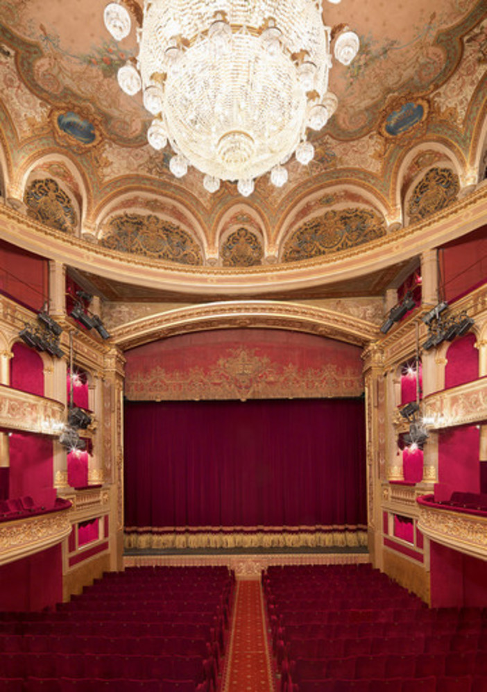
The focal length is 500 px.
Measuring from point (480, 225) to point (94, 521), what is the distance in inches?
450

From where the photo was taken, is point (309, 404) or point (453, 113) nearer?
point (453, 113)

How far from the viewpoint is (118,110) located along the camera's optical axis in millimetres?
10992

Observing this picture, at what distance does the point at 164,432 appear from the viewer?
1614 centimetres

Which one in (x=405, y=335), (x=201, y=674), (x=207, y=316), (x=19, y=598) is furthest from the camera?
(x=207, y=316)

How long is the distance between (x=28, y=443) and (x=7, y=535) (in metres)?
3.65

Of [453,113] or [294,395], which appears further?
[294,395]

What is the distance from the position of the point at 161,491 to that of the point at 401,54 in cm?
1318

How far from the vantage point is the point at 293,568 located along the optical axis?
488 inches

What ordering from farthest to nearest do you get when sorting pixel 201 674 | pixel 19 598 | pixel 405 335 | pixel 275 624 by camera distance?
pixel 405 335 → pixel 19 598 → pixel 275 624 → pixel 201 674

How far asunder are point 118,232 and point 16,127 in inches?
143

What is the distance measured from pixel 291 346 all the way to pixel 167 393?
13.1ft

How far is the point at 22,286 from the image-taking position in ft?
35.6

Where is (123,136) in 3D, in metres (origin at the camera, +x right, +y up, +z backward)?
(-2.80, 4.91, -11.72)

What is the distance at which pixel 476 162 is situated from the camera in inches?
412

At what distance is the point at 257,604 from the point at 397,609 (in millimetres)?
3978

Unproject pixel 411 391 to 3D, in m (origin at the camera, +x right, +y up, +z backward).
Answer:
(4.15, -1.13, -12.33)

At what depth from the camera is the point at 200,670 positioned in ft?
16.9

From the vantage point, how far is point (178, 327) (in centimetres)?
1466

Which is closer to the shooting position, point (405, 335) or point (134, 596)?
point (134, 596)

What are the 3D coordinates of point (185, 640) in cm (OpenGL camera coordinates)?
(-67, -340, -576)

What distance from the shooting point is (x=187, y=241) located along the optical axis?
47.1ft

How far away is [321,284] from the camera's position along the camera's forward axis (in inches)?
530
